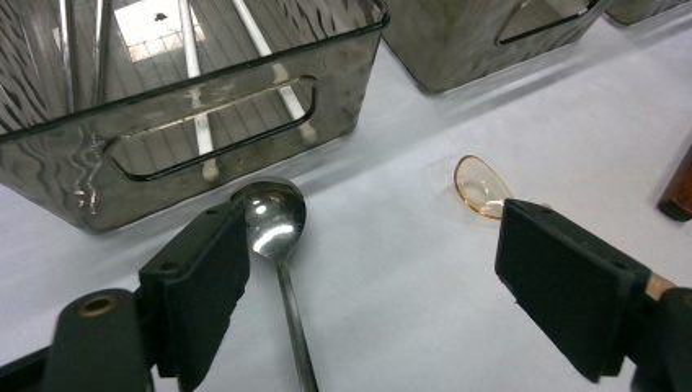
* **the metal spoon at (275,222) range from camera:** 17 cm
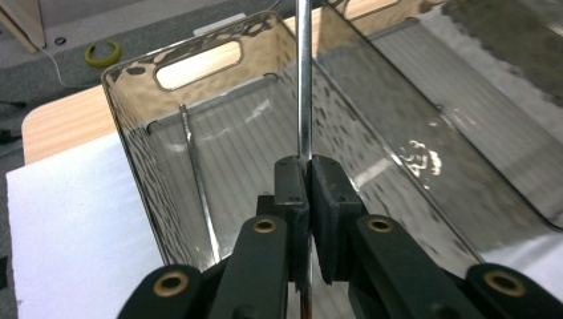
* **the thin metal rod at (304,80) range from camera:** 10 cm
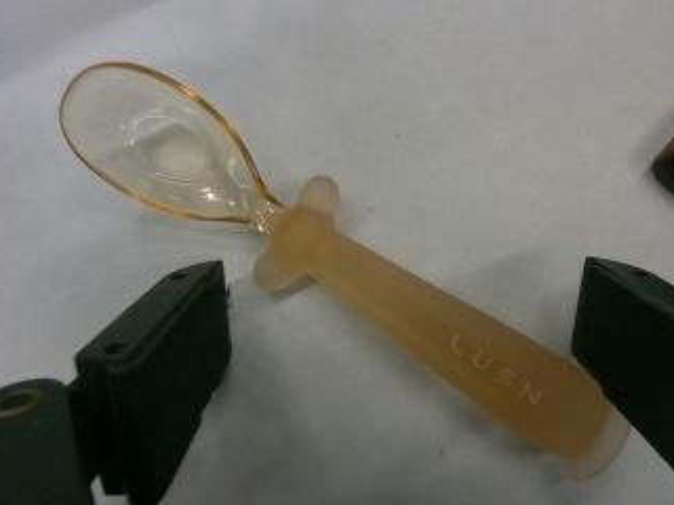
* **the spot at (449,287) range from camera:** 10 cm
